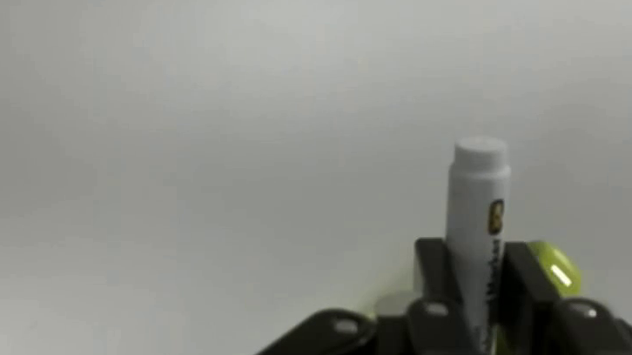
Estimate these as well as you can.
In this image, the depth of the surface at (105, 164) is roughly 26.2 centimetres.
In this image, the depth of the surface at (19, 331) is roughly 25.4 centimetres.
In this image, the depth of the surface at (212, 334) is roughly 26.0 centimetres.
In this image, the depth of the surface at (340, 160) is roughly 27.0 centimetres.
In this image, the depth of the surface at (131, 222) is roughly 26.1 centimetres.
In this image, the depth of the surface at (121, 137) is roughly 26.4 centimetres.
